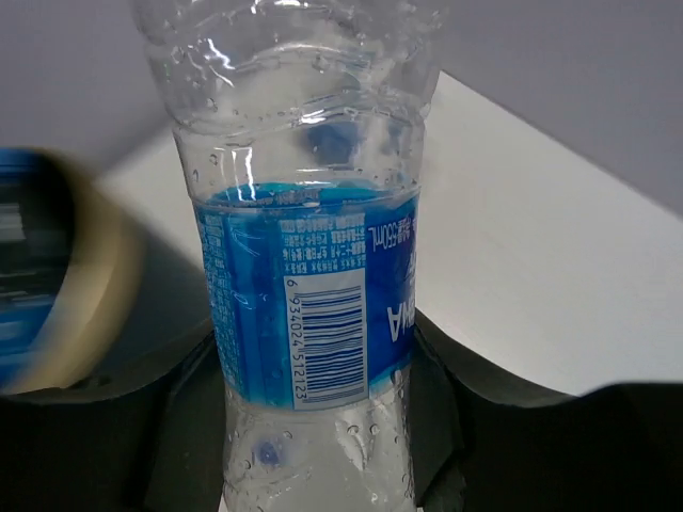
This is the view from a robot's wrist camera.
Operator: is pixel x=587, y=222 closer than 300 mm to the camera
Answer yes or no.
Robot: No
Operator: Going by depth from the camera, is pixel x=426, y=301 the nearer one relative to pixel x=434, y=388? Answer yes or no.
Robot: No
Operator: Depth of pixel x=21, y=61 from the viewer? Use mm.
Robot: About 554 mm
